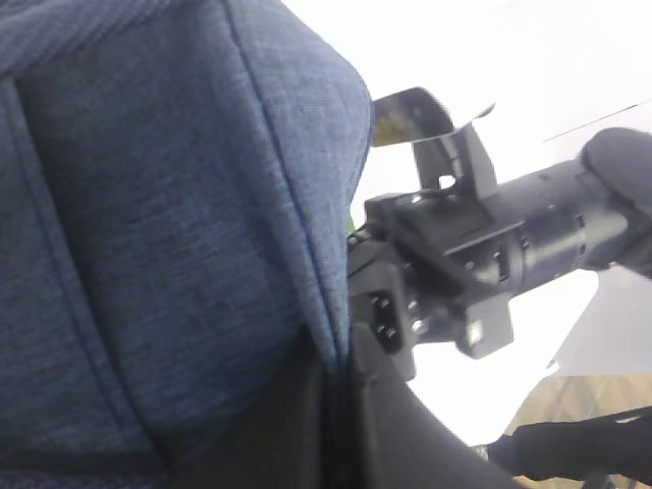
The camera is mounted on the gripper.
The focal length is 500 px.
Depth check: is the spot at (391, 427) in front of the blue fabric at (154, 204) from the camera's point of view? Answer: Yep
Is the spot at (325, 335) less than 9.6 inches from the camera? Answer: Yep
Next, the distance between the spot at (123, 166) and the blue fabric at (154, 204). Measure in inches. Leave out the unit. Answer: 0.4
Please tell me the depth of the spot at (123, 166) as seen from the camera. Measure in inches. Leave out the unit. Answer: 4.0
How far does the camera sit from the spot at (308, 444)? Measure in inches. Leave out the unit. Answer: 2.8
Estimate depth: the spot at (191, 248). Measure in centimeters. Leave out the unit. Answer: 10.2
